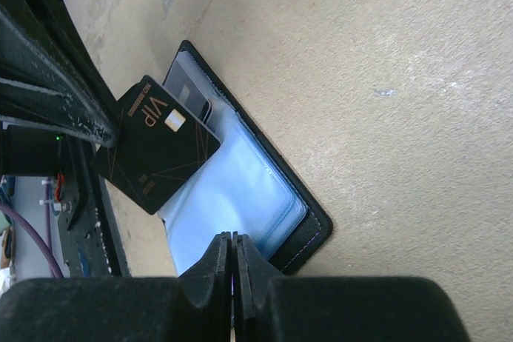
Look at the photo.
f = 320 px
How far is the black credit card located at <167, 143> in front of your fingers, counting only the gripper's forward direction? 5.3 cm
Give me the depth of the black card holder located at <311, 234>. 13.2 cm
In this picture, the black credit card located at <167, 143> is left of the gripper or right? Left
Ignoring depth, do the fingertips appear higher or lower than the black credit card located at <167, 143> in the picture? Lower
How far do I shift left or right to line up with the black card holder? 3.2 cm to the right
